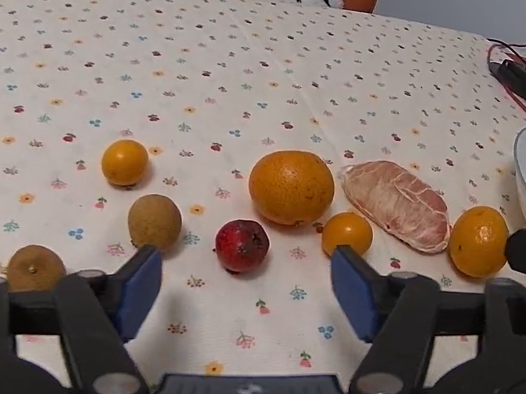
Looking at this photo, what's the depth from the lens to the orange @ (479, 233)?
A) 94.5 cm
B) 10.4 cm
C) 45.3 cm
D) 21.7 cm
D
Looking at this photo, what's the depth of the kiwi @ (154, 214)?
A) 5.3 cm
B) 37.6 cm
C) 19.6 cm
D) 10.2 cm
C
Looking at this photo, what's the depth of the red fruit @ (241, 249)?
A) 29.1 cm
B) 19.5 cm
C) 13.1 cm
B
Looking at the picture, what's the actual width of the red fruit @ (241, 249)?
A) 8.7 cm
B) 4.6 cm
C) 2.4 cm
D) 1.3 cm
C
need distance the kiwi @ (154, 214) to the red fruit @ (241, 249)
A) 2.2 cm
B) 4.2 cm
B
